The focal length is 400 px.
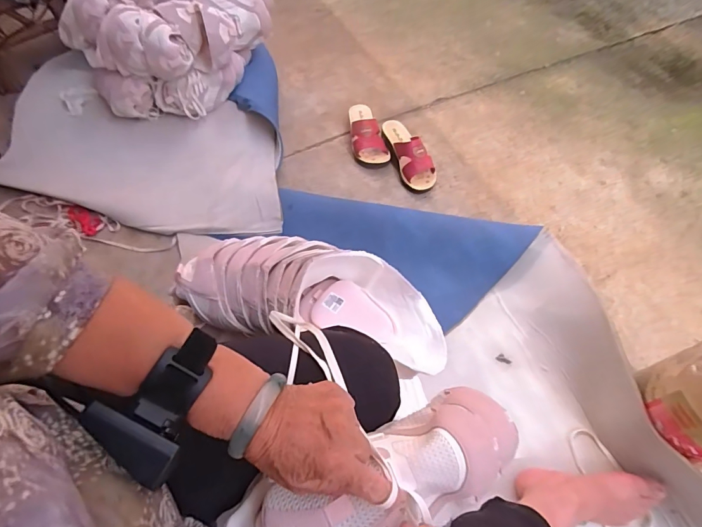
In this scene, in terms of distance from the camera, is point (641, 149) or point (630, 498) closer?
point (630, 498)

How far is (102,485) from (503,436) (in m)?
0.303

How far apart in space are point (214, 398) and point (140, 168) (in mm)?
999

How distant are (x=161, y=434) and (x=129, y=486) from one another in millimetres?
45

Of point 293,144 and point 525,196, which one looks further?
point 293,144

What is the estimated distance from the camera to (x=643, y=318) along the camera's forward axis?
79.3cm

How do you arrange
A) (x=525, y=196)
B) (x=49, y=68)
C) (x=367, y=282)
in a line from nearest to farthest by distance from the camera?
1. (x=367, y=282)
2. (x=525, y=196)
3. (x=49, y=68)

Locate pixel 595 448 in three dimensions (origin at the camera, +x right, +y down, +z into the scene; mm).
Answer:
(405, 306, 665)

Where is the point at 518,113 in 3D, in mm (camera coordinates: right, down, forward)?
(465, -416, 1114)

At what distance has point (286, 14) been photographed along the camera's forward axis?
4.466ft

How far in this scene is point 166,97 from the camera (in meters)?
1.087

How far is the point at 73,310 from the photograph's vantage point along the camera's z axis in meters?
0.248

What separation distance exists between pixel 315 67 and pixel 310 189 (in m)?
0.494

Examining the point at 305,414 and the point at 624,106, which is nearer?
the point at 305,414

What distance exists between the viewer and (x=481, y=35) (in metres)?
1.336

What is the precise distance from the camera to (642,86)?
3.878ft

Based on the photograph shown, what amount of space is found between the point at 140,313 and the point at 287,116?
3.286 feet

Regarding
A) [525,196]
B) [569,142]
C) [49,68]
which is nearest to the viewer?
[525,196]

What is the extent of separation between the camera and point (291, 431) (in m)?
0.286

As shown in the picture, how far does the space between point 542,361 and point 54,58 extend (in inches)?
61.07

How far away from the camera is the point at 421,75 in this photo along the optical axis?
1223 mm

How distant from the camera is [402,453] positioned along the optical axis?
33.3 centimetres

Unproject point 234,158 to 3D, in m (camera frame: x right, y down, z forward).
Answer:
(-0.295, -0.266, 1.019)
